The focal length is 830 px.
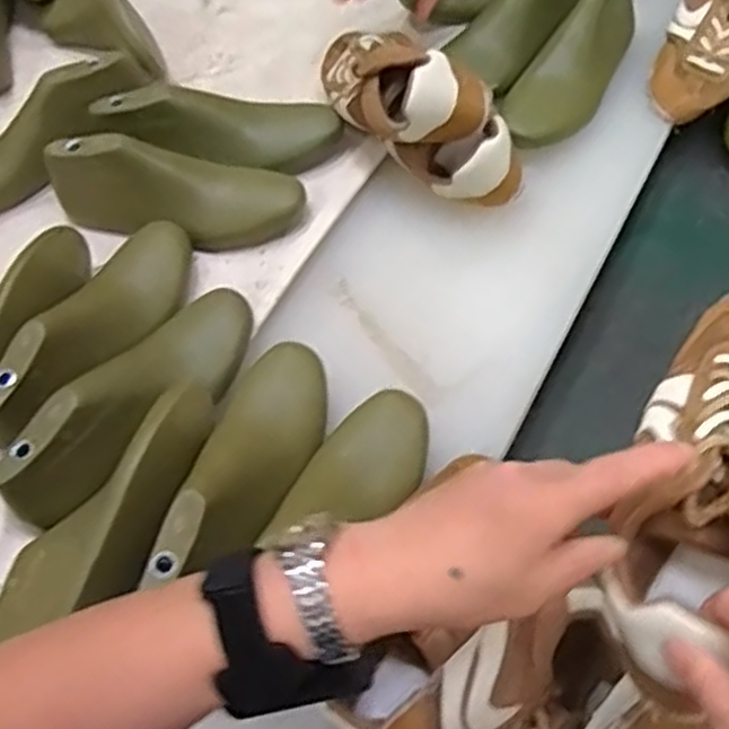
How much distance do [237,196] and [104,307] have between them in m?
0.152

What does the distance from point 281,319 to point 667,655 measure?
43.3 cm

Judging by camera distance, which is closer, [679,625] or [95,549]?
[679,625]

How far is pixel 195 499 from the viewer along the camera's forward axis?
1.780 ft

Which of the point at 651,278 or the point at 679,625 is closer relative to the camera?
the point at 679,625

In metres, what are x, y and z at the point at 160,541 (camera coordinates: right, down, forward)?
(-0.128, 0.111, 0.532)

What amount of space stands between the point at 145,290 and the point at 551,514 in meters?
0.449

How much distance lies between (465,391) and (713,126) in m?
0.418

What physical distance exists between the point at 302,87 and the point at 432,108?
23.8 cm

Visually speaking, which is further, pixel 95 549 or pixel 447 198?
pixel 447 198

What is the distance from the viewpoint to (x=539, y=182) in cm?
75.1

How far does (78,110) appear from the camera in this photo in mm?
766

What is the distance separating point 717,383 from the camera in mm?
418

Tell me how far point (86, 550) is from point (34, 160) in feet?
1.326

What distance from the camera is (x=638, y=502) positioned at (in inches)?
15.30

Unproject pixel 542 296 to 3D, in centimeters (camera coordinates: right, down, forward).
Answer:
(15.2, -5.9, 69.9)

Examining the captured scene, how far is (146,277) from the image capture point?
701 mm

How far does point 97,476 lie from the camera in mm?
604

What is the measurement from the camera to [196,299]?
69.1 centimetres

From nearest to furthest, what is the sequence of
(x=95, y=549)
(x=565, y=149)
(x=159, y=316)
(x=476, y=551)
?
(x=476, y=551) < (x=95, y=549) < (x=159, y=316) < (x=565, y=149)

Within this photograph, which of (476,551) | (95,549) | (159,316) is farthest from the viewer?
(159,316)

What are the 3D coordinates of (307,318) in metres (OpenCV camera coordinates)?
(-0.048, -0.040, 0.710)

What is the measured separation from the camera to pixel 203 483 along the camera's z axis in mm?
566
